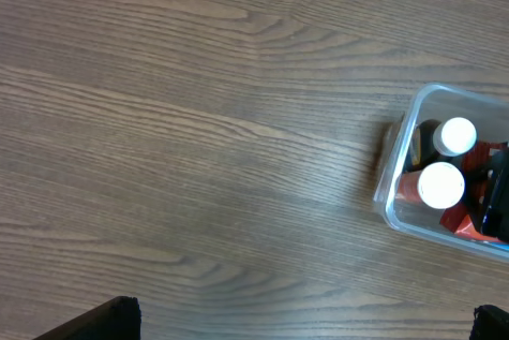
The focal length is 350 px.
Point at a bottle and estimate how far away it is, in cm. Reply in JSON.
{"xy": [430, 187], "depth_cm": 26.0}
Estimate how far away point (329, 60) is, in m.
0.396
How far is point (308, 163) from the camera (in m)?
0.394
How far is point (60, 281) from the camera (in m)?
0.380
